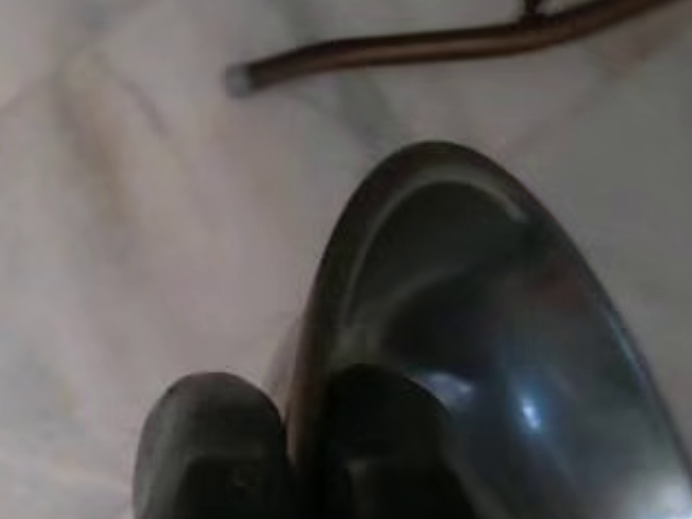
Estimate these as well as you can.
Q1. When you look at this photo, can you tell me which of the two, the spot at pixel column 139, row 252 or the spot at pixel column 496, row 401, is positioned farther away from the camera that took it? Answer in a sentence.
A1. Ranking the spot at pixel column 139, row 252 and the spot at pixel column 496, row 401 by depth, the farther comes out as the spot at pixel column 139, row 252.

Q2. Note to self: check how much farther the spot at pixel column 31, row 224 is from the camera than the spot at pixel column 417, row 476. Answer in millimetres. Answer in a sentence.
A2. Relative to the camera, the spot at pixel column 31, row 224 is deeper than the spot at pixel column 417, row 476 by 626 millimeters.

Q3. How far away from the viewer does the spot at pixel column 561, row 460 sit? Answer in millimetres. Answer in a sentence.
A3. From the lens, the spot at pixel column 561, row 460 is about 210 millimeters away.

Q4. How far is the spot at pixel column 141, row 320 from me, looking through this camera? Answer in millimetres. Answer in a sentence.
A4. The depth of the spot at pixel column 141, row 320 is 684 millimeters.

